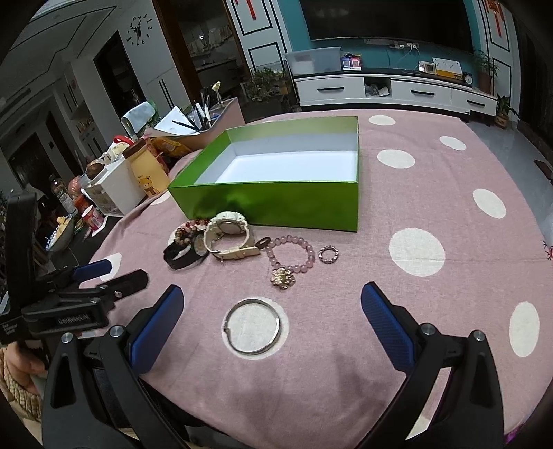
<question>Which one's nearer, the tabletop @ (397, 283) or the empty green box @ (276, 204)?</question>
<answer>The tabletop.</answer>
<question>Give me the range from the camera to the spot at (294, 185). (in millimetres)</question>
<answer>223 mm.</answer>
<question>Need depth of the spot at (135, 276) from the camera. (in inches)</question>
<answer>5.9 in.</answer>
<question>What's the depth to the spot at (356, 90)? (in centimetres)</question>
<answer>144.5 cm.</answer>
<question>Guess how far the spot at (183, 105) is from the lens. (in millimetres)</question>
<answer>2335 mm.</answer>
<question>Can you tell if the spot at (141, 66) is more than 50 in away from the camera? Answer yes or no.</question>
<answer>Yes.</answer>
